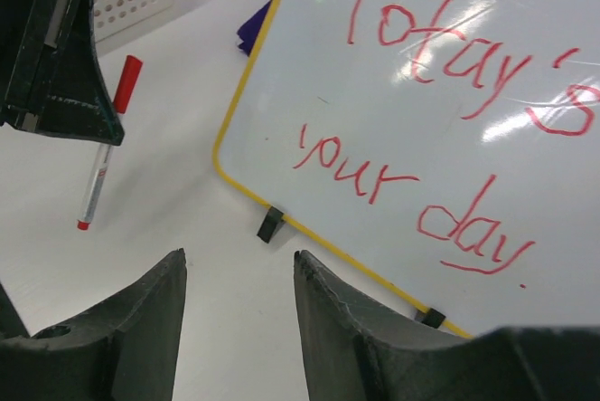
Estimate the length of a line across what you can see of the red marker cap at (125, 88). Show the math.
Actual size ≈ 4.0 cm
Opposite edges: (118, 112), (136, 58)
Apparent size = √((136 − 118)² + (112 − 58)²) = 57 px
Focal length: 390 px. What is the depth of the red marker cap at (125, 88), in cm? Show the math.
Distance = focal length × actual size / apparent size = 390 × 4.0 / 57 = 27.4 cm
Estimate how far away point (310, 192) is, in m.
0.330
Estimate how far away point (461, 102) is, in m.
0.261
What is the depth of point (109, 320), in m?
0.082
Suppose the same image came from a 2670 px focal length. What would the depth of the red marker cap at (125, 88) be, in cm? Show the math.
Distance = focal length × actual size / apparent size = 2670 × 4.0 / 57 = 187.4 cm
